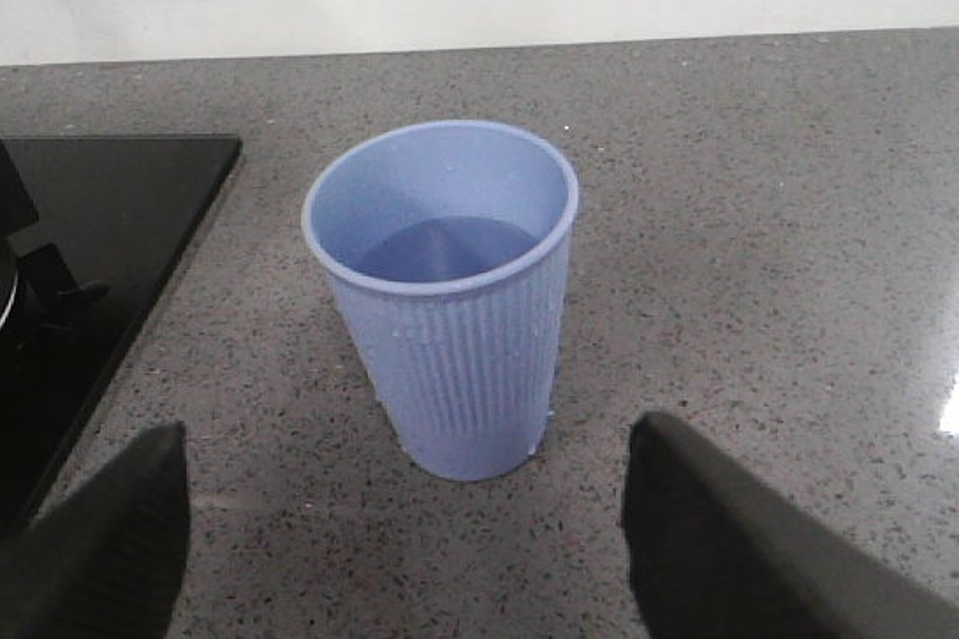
Measured against the claw, the pale blue ribbed cup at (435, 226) lies right.
The approach-axis offset between the TCP and the pale blue ribbed cup is 18.8 cm.
